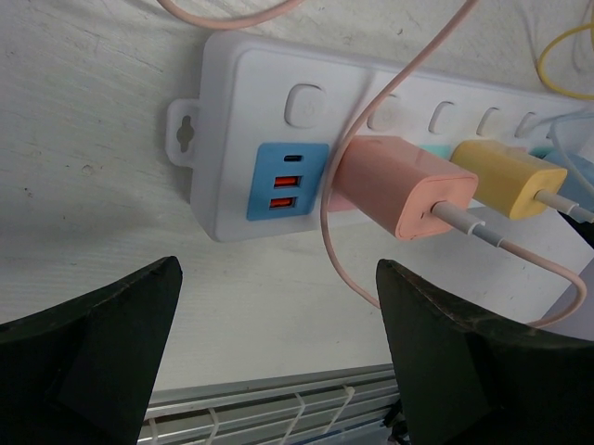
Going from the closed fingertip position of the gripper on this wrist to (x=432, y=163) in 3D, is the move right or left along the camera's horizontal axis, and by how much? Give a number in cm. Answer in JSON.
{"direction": "right", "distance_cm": 6.2}

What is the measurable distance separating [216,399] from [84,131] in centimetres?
22.3

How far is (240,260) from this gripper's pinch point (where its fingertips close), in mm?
59

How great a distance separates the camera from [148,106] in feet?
0.449

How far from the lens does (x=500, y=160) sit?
0.184 m

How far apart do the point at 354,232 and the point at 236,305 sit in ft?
0.294

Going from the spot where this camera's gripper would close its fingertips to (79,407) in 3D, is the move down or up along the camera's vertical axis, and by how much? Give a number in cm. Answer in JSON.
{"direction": "down", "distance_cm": 2.4}

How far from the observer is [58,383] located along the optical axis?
0.073m

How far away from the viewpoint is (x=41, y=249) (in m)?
0.145

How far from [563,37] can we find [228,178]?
261 millimetres

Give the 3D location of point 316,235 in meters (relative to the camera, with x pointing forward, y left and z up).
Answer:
(0.225, -0.016, -0.006)

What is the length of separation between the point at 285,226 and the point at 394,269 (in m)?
0.054

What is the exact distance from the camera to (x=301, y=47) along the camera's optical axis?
12.8 cm

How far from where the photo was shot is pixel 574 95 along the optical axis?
29.3 centimetres

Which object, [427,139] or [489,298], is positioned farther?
[489,298]

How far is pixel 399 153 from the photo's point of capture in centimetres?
14.9

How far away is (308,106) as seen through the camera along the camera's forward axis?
0.135 metres

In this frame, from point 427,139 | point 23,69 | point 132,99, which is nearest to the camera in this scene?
point 23,69

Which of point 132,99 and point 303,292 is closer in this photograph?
point 132,99

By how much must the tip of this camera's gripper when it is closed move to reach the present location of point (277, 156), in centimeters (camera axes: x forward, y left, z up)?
(-0.8, 0.0, 4.4)

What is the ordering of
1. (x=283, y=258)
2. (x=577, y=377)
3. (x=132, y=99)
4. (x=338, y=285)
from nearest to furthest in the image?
(x=577, y=377), (x=132, y=99), (x=283, y=258), (x=338, y=285)

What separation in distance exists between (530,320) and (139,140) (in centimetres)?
70.6

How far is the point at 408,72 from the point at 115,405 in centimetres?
15.6

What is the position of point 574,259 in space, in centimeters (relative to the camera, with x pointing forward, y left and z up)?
(56.2, -44.4, -5.2)

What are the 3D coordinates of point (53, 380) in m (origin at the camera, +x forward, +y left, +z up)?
(0.072, 0.047, -0.031)

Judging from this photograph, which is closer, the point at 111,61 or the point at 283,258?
the point at 111,61

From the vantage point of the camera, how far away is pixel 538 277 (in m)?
0.517
